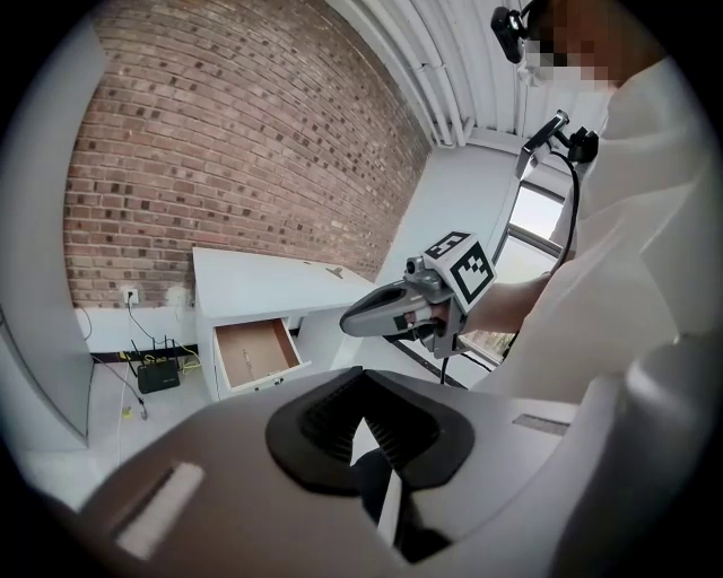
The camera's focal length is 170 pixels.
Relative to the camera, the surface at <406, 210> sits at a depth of 1.94 m.
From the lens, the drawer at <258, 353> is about 0.61 m away.
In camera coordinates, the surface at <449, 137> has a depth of 1.32 m.
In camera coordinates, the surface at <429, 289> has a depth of 0.19 m.
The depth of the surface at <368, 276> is 2.04 m.
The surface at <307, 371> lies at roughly 1.20 m from the camera.
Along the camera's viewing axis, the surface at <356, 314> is 0.20 m out.
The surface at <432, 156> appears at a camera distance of 1.73 m.
